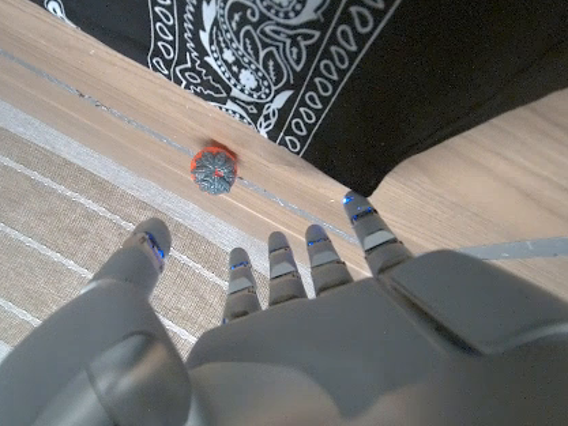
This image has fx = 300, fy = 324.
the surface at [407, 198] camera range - 8.9 in
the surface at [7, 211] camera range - 18.6 in
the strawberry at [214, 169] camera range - 10.2 in
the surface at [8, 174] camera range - 19.1 in
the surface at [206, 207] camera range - 20.8 in
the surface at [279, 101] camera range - 6.6 in
